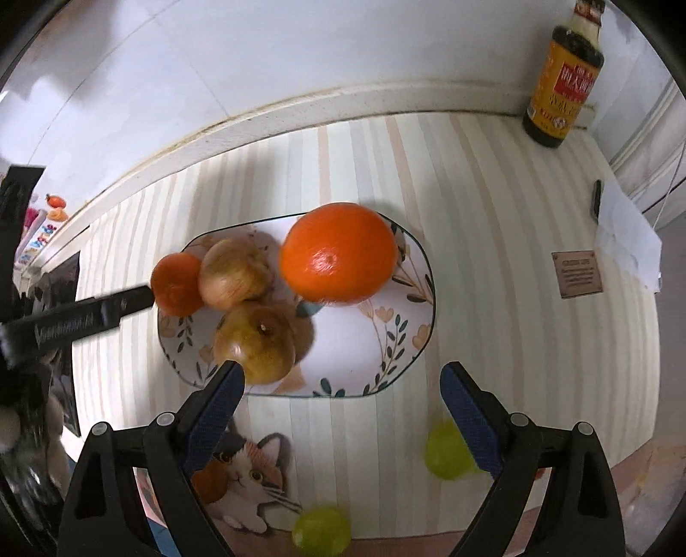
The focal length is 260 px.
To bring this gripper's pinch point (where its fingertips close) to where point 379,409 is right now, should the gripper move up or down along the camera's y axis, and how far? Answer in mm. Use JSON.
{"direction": "down", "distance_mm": 64}

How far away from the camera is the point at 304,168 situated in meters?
0.275

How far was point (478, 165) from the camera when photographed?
0.240 meters

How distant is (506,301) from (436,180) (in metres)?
0.139

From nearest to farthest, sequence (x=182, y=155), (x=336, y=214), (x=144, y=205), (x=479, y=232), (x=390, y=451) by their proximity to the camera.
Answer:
(x=336, y=214) → (x=390, y=451) → (x=479, y=232) → (x=182, y=155) → (x=144, y=205)

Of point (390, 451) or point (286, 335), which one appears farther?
point (390, 451)

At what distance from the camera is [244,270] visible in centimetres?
18.8

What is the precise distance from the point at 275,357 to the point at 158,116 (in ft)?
1.094

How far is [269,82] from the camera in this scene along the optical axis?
0.223 m

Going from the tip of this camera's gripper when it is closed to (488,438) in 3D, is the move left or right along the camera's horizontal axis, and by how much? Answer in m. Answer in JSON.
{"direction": "right", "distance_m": 0.043}

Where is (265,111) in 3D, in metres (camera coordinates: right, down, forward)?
(-0.093, -0.217, 0.258)

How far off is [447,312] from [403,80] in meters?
0.267

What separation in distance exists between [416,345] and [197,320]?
0.216 metres

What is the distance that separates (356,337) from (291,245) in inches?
3.68

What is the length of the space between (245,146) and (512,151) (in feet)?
1.124

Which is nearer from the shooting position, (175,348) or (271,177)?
(175,348)

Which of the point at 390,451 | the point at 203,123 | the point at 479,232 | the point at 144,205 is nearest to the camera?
the point at 390,451

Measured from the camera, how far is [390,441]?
201mm

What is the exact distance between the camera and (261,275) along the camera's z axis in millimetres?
195

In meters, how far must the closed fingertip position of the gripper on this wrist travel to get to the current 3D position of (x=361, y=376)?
0.078

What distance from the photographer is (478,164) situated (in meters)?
0.240

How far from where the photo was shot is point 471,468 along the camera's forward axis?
14.9cm

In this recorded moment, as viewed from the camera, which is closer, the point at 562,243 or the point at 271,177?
the point at 562,243

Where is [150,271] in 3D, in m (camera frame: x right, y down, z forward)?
(-0.259, -0.027, 0.290)

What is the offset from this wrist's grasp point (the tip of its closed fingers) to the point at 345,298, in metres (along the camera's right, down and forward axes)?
(0.001, -0.031, 0.050)

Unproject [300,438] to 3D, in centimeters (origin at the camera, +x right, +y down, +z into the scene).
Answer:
(-3.8, 13.4, 21.4)

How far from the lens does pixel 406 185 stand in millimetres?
248
